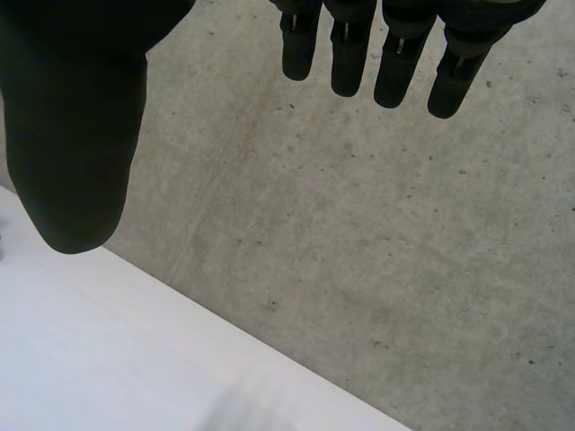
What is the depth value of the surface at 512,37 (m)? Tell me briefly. From the lens, the surface at 512,37 is about 0.581 meters away.
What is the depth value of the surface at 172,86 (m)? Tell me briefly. From the lens, the surface at 172,86 is about 0.705 meters away.
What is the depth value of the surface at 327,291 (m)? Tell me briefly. From the lens, the surface at 327,291 is about 0.655 meters away.
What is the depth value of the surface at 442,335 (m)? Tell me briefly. From the lens, the surface at 442,335 is about 0.616 meters away.
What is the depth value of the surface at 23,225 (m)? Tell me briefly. From the lens, the surface at 23,225 is about 0.663 meters away.
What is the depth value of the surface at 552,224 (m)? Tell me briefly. From the lens, the surface at 552,224 is about 0.577 meters away.
